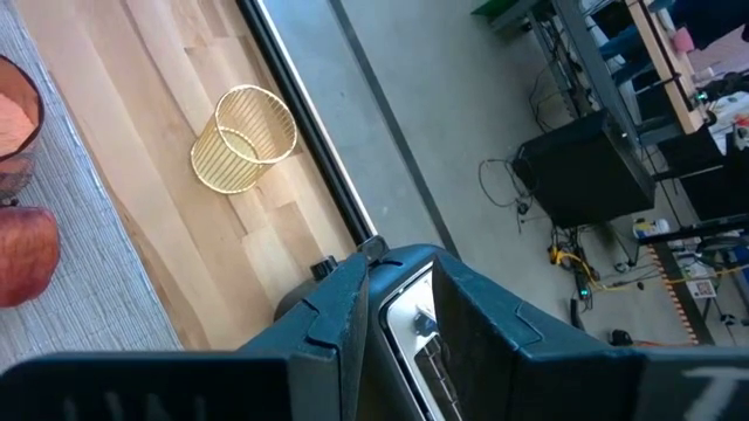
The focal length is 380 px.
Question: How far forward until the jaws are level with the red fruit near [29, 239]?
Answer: 15.2 centimetres

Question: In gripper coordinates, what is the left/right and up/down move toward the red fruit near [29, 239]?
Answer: 26.0 centimetres left, 6.1 centimetres down

